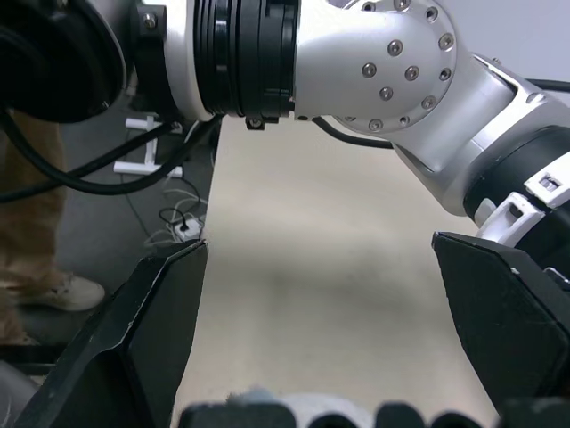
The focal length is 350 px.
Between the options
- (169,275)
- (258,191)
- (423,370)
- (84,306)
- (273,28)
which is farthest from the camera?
(84,306)

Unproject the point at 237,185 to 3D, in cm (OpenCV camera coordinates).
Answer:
(-3.9, -2.6, 31.5)

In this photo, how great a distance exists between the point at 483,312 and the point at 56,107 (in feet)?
0.535

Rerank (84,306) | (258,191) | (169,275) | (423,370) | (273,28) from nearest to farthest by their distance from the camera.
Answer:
(169,275) < (273,28) < (423,370) < (258,191) < (84,306)

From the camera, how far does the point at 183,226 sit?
1195 mm

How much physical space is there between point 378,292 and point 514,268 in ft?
0.610

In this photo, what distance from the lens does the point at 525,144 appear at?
0.141m

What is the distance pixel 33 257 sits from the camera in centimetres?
83.1

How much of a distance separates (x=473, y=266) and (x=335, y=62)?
0.305 feet

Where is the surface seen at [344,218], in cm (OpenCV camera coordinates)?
(5.5, 0.2, 30.8)

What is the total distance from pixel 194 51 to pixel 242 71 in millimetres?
20

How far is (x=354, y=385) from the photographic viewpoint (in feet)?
0.643

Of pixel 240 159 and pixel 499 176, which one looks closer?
pixel 499 176

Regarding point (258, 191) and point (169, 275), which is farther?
point (258, 191)

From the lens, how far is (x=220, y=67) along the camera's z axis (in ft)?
0.455

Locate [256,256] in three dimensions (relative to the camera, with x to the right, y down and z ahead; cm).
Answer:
(-1.8, 2.9, 25.4)

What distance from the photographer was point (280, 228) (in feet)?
0.926

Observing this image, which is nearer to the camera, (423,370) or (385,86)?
(385,86)

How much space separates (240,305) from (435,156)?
0.141m

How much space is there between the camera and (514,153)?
0.464 feet

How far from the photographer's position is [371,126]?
0.157 m

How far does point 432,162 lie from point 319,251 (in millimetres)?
128

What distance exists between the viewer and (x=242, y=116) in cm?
16.2
